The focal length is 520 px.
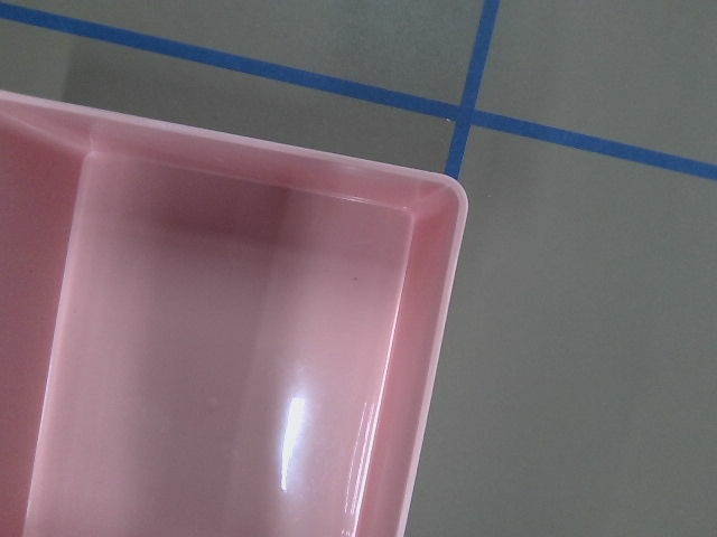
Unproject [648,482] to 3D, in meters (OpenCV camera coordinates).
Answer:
(0.204, 0.153, 0.365)

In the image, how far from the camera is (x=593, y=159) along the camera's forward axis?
35.3 centimetres

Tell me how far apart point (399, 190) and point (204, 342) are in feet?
0.553

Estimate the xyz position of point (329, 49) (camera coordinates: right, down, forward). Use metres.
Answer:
(-0.020, -0.145, 0.344)

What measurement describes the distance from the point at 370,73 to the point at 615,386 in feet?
0.899

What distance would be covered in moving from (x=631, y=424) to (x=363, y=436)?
0.617 feet

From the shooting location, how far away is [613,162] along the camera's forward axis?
35.3cm

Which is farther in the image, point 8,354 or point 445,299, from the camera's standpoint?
point 8,354

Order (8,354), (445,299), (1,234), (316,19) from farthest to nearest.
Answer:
(316,19) > (8,354) > (1,234) > (445,299)

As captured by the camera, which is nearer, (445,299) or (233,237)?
(445,299)

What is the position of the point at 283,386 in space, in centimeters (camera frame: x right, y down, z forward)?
(-5.2, 8.1, 35.2)

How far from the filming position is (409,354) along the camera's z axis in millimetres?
305

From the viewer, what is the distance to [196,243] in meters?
0.346

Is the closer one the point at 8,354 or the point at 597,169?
the point at 8,354

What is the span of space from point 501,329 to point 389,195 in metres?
0.125

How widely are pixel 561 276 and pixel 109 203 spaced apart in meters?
0.309

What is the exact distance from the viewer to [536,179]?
352 mm

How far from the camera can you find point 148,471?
0.352 metres

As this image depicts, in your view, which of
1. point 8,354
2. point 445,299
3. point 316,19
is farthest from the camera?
point 316,19

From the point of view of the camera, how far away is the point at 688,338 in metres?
0.361

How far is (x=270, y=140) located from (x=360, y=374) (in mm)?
169

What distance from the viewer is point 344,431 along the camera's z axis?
355 millimetres

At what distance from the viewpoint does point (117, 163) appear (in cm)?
34.1
